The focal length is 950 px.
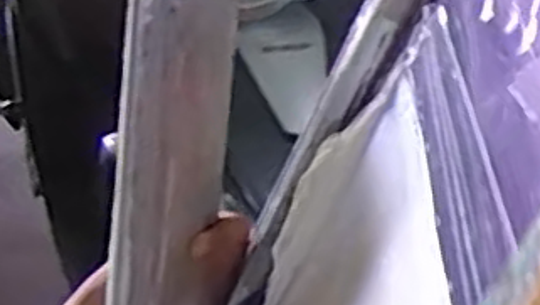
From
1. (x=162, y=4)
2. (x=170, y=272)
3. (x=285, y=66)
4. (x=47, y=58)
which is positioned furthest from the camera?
(x=47, y=58)

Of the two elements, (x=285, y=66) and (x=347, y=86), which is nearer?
(x=347, y=86)

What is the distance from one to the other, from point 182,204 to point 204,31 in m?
0.11

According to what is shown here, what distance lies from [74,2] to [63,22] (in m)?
0.05

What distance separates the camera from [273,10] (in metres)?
1.19

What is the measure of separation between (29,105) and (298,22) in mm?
940

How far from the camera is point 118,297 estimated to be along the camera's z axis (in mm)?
571

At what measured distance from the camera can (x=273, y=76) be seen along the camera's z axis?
115.9 centimetres

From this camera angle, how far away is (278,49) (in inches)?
46.11

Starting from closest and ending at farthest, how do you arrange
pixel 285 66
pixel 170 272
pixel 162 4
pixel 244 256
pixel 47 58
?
pixel 162 4 < pixel 170 272 < pixel 244 256 < pixel 285 66 < pixel 47 58

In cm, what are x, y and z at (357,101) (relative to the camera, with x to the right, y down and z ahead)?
(5.3, -3.1, 57.5)

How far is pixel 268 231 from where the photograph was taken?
64.0 centimetres

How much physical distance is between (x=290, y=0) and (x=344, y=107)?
2.062 feet

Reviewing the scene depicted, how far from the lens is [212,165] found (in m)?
0.64

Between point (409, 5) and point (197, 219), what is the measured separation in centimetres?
20.0

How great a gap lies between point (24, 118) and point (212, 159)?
4.751ft

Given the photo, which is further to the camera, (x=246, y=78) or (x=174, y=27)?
(x=246, y=78)

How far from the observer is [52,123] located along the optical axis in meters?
1.98

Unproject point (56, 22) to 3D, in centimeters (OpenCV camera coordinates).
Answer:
(-41.4, -25.1, 188.8)

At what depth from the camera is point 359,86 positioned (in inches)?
22.65

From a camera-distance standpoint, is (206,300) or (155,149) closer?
(155,149)

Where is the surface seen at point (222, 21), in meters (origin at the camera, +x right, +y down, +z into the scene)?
(-0.030, -0.085, 0.623)

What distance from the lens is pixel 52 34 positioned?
6.244 ft
